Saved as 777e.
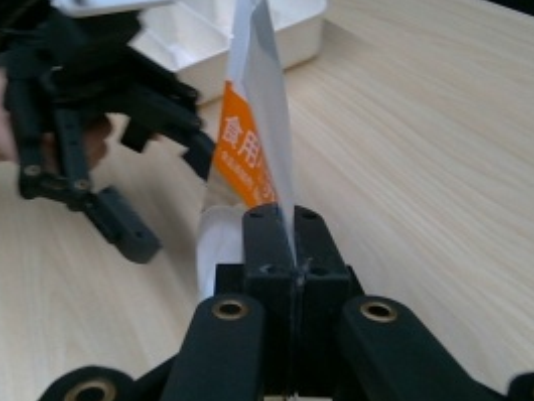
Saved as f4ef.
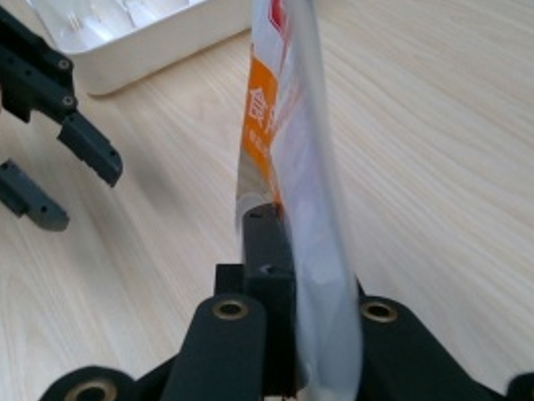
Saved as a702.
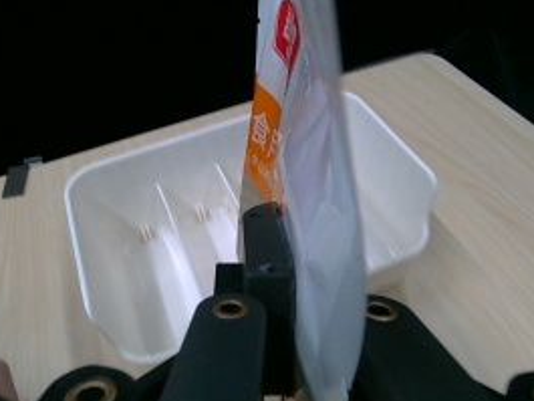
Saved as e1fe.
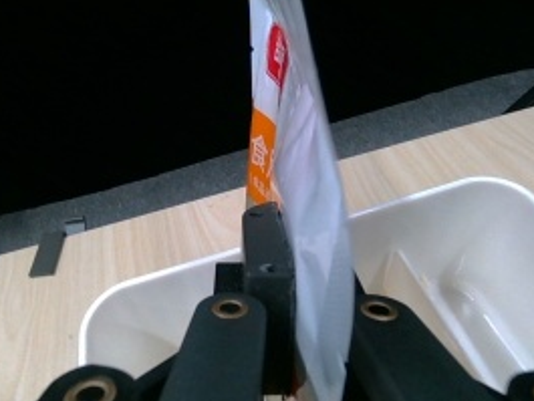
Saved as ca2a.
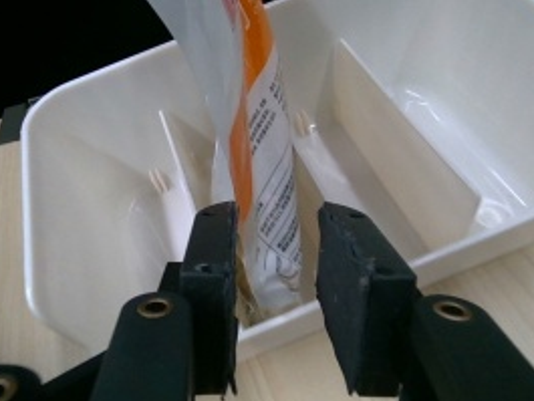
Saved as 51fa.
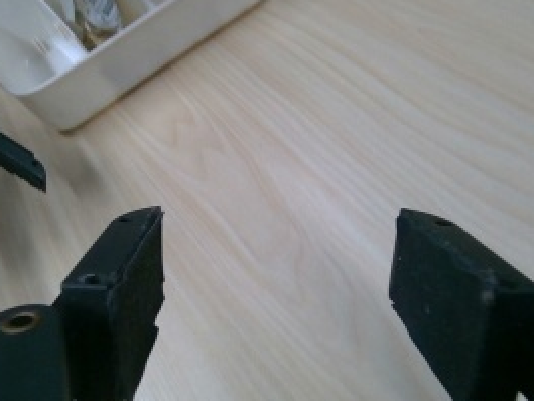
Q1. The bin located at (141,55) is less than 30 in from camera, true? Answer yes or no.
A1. Yes.

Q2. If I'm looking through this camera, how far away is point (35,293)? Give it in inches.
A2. 10

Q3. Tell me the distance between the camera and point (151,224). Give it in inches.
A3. 4

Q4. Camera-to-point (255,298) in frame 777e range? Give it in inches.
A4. 3

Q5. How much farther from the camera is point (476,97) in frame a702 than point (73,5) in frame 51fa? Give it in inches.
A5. 8

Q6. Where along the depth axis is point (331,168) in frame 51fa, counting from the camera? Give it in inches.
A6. 10

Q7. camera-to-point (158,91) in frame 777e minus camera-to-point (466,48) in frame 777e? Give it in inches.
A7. -7

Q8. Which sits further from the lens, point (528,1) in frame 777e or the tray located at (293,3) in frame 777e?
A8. point (528,1) in frame 777e

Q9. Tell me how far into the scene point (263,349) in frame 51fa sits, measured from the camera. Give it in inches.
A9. 8

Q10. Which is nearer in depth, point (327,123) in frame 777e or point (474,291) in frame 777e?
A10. point (474,291) in frame 777e

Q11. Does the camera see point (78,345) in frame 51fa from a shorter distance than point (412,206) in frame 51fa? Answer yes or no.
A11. Yes.

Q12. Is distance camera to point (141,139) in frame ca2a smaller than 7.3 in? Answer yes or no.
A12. No.

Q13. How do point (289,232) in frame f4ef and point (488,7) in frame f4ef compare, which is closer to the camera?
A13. point (289,232) in frame f4ef

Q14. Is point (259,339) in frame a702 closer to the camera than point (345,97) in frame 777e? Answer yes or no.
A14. Yes.

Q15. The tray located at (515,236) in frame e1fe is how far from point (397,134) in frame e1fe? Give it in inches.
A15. 42

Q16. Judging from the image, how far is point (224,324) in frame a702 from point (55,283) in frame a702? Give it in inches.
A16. 13

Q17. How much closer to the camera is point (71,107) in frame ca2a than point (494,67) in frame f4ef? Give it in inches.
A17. 5

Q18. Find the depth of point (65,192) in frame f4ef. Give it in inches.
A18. 12

